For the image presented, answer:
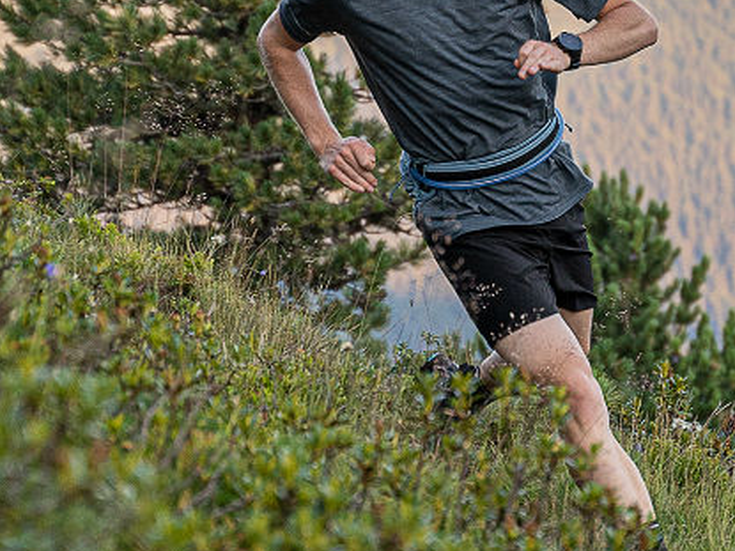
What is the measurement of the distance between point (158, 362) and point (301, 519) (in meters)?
1.30

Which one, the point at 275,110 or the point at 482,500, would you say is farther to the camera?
the point at 275,110

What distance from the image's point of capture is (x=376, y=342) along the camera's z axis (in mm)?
8242

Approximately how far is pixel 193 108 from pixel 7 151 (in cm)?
182

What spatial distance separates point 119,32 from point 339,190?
8.55 ft

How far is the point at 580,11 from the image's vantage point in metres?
4.34

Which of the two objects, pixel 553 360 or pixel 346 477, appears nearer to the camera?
pixel 346 477

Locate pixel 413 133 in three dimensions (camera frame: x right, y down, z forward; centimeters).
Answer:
(15, -46, 430)

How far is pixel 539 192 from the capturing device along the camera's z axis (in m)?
4.28

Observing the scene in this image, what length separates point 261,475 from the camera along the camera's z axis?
2422mm

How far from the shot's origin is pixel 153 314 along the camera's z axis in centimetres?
360

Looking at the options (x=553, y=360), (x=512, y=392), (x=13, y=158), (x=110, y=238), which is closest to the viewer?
(x=512, y=392)

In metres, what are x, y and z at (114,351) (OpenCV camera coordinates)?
(-0.58, 0.18, 3.18)

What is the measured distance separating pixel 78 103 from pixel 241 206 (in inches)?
75.4

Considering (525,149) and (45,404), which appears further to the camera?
(525,149)

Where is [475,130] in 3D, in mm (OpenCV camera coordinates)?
(347, -467, 4217)

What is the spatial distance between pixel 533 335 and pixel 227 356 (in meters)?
0.92

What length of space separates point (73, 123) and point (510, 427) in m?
8.58

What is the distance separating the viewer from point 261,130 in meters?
12.8

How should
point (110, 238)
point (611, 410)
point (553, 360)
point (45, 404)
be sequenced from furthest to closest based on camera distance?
point (611, 410)
point (110, 238)
point (553, 360)
point (45, 404)

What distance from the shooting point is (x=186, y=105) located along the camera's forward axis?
43.6 feet

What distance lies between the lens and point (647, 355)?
13068 millimetres

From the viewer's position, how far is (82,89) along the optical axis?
1304 cm
